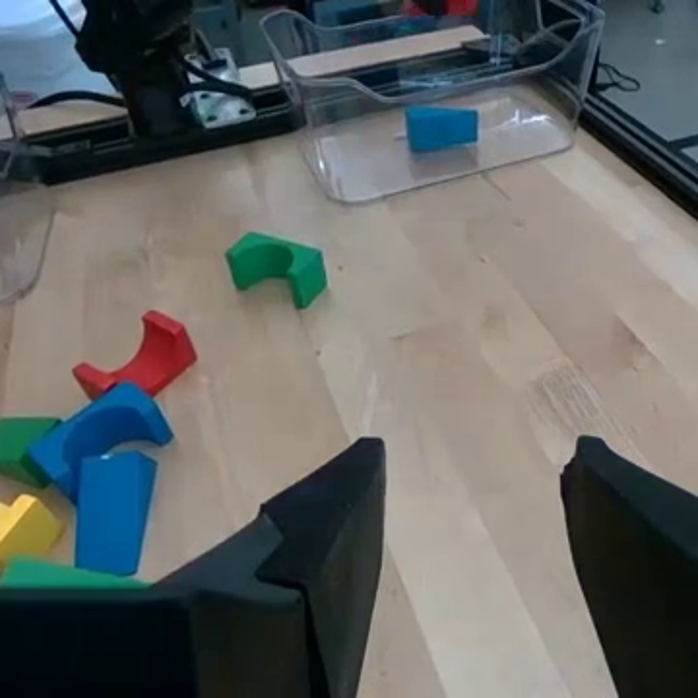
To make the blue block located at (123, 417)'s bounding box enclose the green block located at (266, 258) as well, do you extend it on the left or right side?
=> right
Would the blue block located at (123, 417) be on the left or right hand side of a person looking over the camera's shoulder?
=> left
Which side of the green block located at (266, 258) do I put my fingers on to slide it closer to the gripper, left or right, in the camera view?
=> left
